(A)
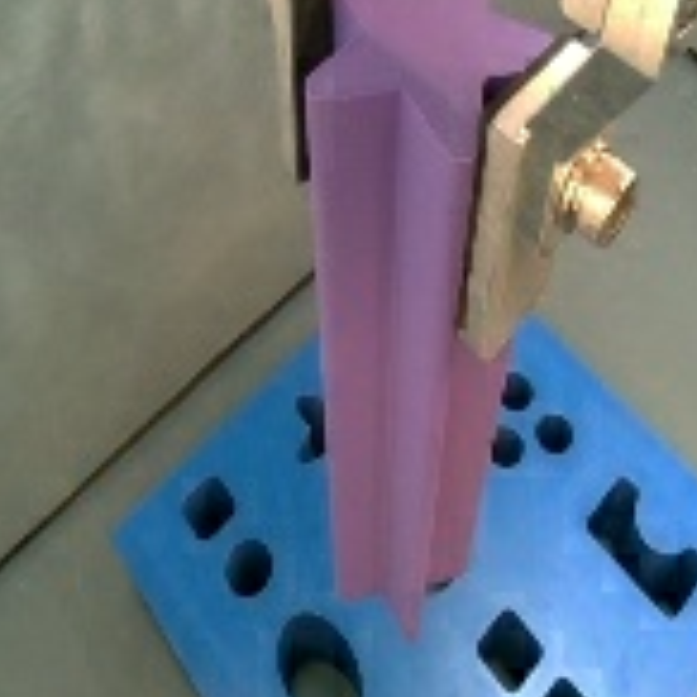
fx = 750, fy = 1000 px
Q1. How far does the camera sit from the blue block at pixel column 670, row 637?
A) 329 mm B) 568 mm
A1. A

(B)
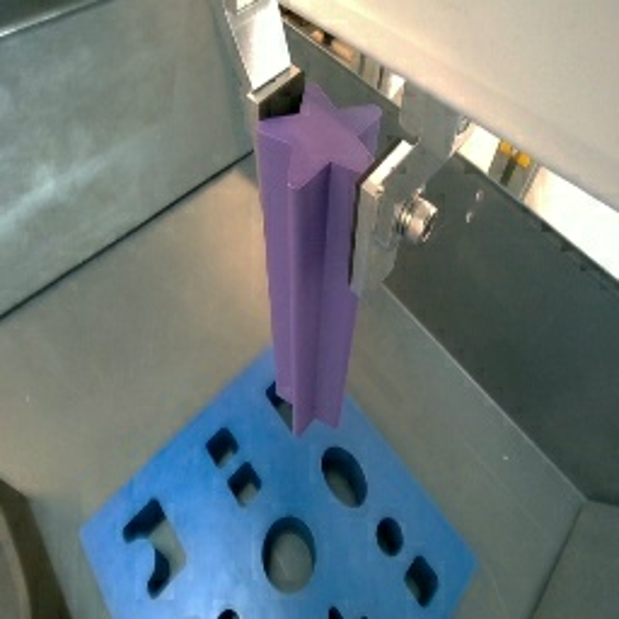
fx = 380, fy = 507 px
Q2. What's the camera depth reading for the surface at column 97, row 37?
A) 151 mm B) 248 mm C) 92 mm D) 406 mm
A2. D

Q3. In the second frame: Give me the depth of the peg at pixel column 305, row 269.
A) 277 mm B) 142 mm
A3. B

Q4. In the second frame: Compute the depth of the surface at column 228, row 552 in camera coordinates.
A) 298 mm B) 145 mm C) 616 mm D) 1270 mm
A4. A

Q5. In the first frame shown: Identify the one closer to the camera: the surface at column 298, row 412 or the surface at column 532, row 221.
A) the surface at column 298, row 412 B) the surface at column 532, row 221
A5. B

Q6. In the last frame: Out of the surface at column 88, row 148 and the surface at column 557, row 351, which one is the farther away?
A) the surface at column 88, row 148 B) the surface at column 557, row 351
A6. A

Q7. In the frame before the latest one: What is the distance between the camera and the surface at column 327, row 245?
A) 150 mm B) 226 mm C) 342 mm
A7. A

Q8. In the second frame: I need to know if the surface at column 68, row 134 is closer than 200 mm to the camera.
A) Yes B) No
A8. B

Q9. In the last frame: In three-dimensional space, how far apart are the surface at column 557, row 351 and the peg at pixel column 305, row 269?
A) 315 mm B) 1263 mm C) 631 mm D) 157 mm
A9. A

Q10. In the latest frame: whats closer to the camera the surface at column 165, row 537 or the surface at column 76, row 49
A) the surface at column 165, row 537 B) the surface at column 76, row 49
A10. A

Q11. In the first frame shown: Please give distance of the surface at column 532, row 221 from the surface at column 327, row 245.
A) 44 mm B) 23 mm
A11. A

